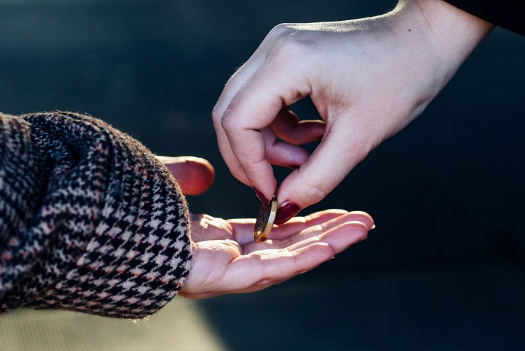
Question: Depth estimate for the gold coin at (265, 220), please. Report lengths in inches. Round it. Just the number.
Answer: 17

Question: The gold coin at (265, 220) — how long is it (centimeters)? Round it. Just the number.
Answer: 2

